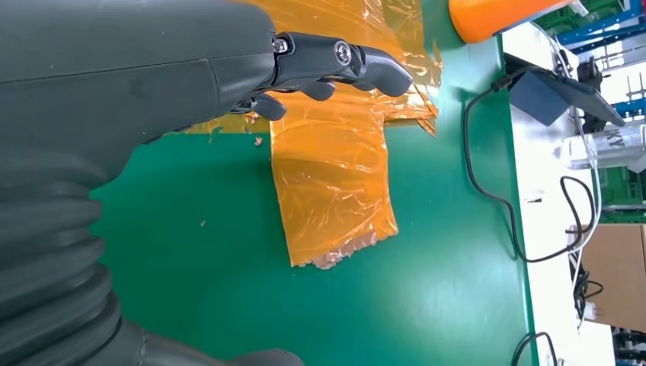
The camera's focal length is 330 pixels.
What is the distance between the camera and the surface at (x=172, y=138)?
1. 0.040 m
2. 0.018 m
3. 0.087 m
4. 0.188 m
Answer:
4
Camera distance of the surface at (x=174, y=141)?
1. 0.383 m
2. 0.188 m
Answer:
2
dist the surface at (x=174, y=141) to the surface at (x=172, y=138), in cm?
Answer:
0.2 cm
